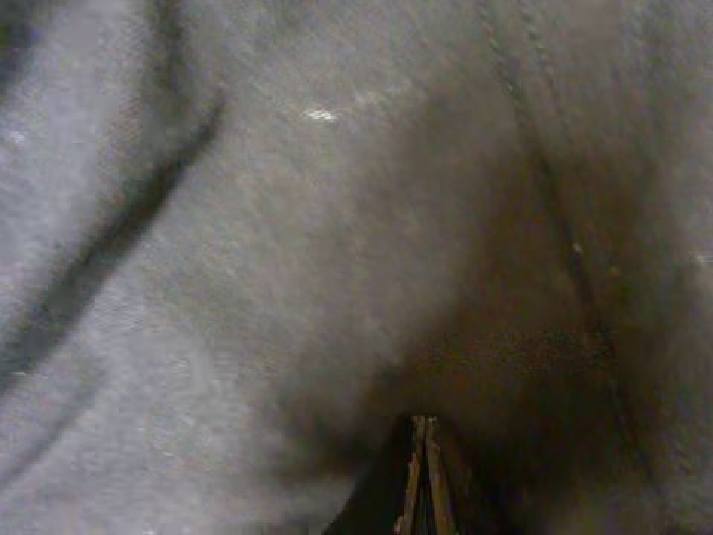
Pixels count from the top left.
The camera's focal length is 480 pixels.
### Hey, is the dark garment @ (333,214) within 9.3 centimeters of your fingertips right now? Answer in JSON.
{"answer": true}

